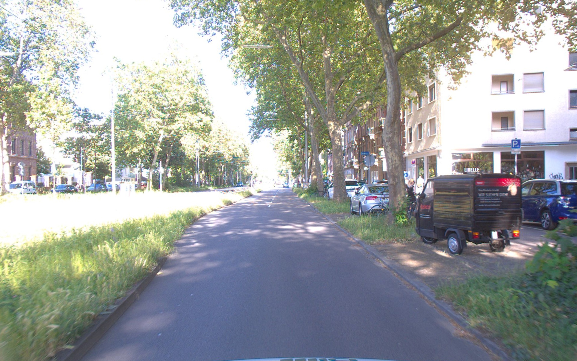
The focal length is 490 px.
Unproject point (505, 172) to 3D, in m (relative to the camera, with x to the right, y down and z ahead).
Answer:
(3.84, -0.09, 8.78)

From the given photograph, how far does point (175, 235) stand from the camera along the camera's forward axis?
11.9m

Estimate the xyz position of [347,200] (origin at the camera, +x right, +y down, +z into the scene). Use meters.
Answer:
(3.09, 1.21, 27.50)

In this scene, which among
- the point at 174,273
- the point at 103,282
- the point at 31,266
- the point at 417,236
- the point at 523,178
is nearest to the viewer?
the point at 103,282

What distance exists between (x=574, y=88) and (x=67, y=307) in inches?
1691

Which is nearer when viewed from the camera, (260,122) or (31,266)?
(31,266)

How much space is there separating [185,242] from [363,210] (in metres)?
9.24

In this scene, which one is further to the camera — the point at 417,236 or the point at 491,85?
the point at 491,85

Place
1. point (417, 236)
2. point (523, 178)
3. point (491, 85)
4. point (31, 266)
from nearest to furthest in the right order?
point (31, 266), point (523, 178), point (417, 236), point (491, 85)

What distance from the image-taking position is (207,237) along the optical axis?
13.4m

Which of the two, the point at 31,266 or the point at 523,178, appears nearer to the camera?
the point at 31,266

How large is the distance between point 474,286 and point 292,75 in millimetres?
40525

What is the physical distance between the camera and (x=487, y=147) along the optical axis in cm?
4019

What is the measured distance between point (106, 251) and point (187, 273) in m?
1.40

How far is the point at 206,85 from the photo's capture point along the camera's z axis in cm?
7655

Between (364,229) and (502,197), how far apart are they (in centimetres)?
494

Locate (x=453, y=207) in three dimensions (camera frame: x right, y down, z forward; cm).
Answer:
(323, 57, 981)

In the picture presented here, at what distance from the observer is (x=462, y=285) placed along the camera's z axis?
628 cm

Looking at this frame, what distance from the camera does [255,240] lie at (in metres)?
12.5

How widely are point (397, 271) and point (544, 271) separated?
338cm

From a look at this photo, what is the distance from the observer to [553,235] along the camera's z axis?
18.0 feet

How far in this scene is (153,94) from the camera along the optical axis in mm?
62753

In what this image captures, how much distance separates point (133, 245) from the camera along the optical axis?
904 cm
